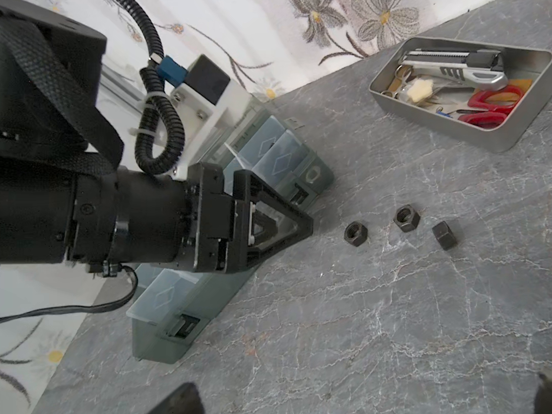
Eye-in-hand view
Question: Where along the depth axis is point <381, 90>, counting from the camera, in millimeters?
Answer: 414 mm

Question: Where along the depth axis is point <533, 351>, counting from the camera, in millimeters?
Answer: 180 mm

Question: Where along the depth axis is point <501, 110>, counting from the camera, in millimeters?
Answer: 270 mm

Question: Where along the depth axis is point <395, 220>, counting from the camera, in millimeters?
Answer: 297 mm

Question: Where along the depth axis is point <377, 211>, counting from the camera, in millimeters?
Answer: 335 mm

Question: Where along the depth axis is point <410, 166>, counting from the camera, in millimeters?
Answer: 332 mm

